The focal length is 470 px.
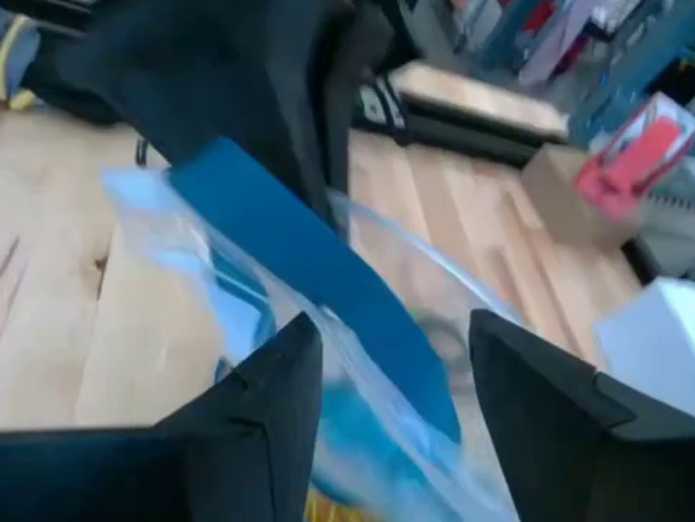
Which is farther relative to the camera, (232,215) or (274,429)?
(232,215)

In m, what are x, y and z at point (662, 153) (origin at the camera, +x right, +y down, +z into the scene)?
(0.309, -0.105, 0.454)

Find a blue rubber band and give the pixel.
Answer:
(315, 270)

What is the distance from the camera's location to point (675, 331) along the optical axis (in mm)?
370

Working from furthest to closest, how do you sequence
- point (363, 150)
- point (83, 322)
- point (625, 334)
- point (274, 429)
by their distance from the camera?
point (363, 150)
point (625, 334)
point (83, 322)
point (274, 429)

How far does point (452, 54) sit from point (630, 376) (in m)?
2.436

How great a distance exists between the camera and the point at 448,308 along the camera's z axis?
0.391 meters

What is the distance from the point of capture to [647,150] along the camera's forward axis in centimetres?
45.5

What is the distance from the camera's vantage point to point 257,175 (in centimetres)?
10.4

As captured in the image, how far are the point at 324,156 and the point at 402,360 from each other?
0.177 ft

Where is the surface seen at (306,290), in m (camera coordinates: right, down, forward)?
(-0.009, 0.007, 0.110)

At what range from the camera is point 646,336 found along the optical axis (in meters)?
0.394

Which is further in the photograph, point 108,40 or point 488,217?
point 488,217

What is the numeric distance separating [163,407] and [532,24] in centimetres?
305.2

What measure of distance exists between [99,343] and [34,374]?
0.035m

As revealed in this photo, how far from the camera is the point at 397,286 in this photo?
381 millimetres

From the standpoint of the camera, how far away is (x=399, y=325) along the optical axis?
0.118 meters

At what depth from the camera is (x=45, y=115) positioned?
0.363m
